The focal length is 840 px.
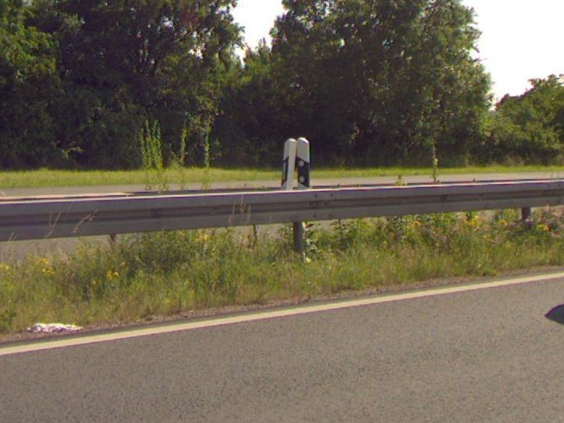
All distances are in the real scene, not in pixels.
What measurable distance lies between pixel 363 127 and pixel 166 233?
31.8 meters

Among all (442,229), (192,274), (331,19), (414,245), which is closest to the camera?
(192,274)

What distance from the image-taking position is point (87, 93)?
2953 centimetres

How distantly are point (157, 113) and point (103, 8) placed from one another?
4584 mm

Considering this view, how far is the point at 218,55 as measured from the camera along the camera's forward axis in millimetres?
33430

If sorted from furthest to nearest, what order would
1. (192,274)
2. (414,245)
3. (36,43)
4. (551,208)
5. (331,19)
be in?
(331,19) > (36,43) > (414,245) > (192,274) > (551,208)

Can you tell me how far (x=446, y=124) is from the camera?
3833 cm

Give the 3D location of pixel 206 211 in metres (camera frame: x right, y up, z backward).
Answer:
(-0.72, 0.00, -7.99)

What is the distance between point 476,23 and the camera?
4555 cm

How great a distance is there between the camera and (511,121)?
41.2 metres

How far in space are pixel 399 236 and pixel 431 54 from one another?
112ft

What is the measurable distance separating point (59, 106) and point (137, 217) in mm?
22774

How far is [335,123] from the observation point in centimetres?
3899

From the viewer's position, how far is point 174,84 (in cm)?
3271

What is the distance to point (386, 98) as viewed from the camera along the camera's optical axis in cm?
3793

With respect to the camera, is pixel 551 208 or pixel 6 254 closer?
pixel 551 208

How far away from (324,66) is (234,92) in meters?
4.21

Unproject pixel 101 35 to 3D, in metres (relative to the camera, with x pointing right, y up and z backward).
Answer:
(-6.91, 6.49, -31.32)

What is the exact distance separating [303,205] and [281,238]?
1.66ft

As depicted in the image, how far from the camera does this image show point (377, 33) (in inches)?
1444

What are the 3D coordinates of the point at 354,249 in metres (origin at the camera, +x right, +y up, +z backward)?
(0.72, -0.37, -9.25)

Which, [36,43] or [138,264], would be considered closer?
[138,264]

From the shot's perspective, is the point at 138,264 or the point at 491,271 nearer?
the point at 491,271
